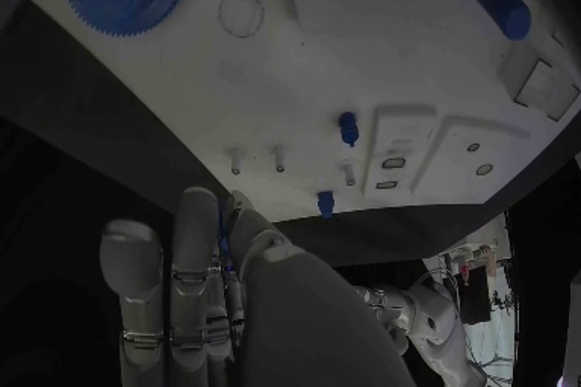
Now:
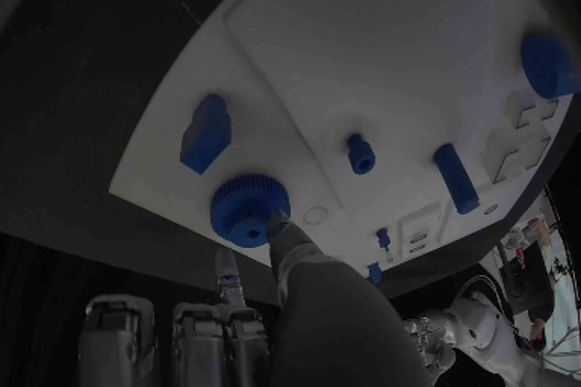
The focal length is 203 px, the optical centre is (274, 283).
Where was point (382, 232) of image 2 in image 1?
[348, 117]
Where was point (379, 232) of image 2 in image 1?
[343, 117]
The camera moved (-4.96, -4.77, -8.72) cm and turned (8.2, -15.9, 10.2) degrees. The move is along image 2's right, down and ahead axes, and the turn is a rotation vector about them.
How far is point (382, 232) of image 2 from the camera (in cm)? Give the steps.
Same point in image 1: (348, 117)
Lens distortion: too large to triangulate
Estimated depth ≈ 21.4 cm
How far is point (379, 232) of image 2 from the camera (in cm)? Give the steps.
Same point in image 1: (343, 117)
Lens distortion: too large to triangulate
Estimated depth ≈ 21.6 cm
